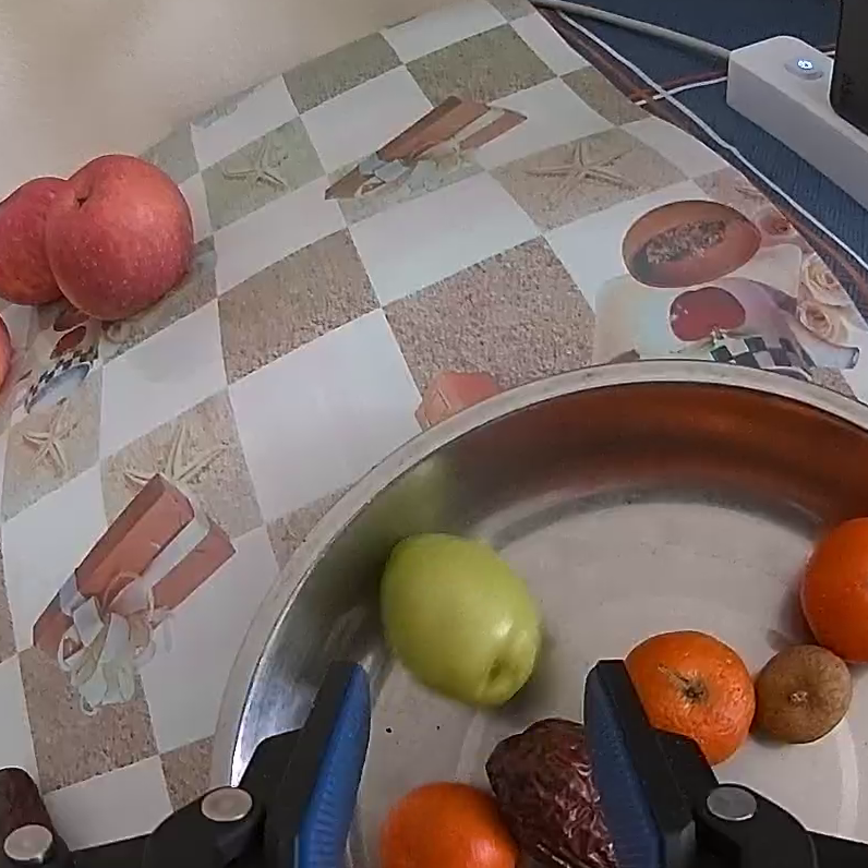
Prompt: If the camera image is displayed rotated a half-turn, which side, left or right, would the green fruit at (459,616) be on relative to the white power strip?
Response: Right

Prompt: Would denying that the white power strip is to the right of the green fruit at (459,616) be a mistake?
Response: Yes

Prompt: If the robot shifts sideways to the camera's right, does it go away from or toward the bowl at (652,498)?
Response: Toward

